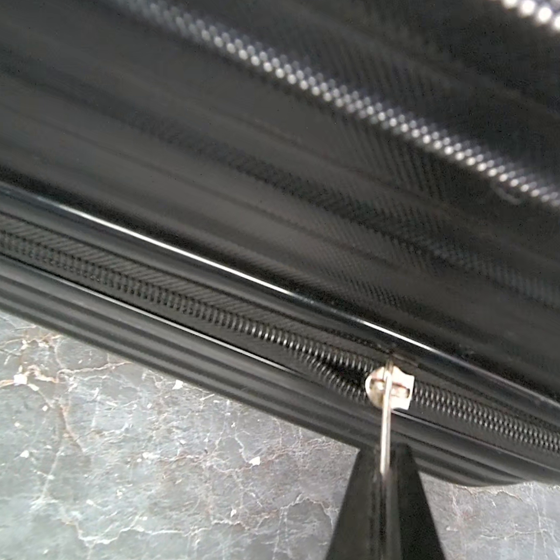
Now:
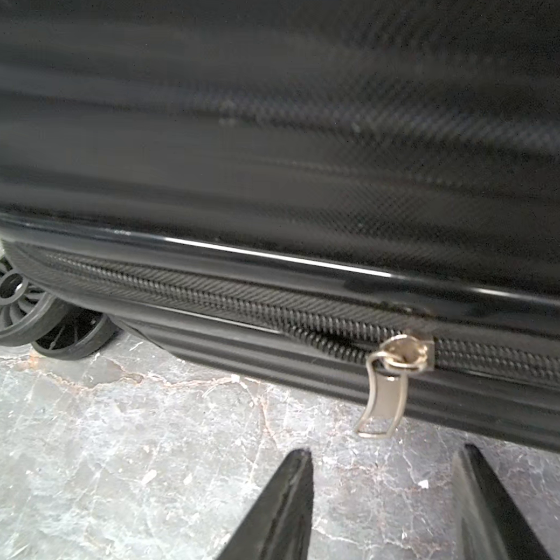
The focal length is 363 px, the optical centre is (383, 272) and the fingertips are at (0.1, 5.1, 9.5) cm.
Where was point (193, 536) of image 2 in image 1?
out of view
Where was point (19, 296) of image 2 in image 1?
out of view
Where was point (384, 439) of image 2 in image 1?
[214, 425]
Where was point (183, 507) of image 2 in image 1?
out of view
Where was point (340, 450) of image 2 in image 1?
[164, 443]
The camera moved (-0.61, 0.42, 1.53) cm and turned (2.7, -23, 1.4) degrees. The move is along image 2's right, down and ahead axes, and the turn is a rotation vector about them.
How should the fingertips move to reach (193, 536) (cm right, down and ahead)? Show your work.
In image 1: out of view, so can't triangulate
Estimated depth ≈ 16.3 cm
Right of the camera ≈ -8.5 cm
Down from the camera ≈ 11.1 cm
Offset = (right, down, depth) − fingertips = (-8.5, 11.1, 16.3) − (0.1, 5.1, 9.5) = (-8.6, 6.0, 6.8) cm
If I closed now, would that point be between the fingertips? no
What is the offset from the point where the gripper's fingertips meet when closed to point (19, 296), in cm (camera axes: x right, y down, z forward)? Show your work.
In image 1: out of view, so can't triangulate
Estimated depth ≈ 18.2 cm
Right of the camera = (x − centre x) × depth ÷ focal length = (19 − 383) × 18.2 ÷ 363 = -18.3 cm
Down from the camera = (y − centre y) × depth ÷ focal length = (296 − 272) × 18.2 ÷ 363 = 1.2 cm
Offset = (right, down, depth) − fingertips = (-18.3, 1.2, 18.2) − (0.1, 5.1, 9.5) = (-18.4, -3.9, 8.7) cm
If I closed now, would that point be between the fingertips? no
